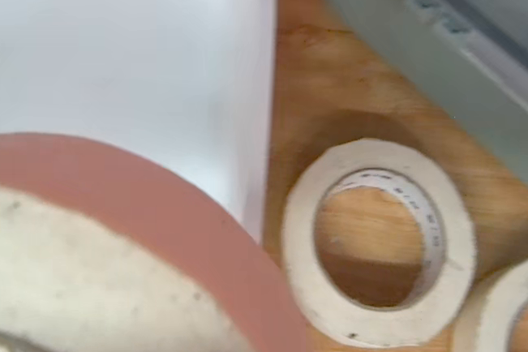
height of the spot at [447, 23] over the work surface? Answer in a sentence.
It's 112 mm up.

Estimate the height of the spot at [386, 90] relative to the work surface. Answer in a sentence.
Its height is 0 mm.

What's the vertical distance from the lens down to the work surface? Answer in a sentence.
It's 361 mm up.

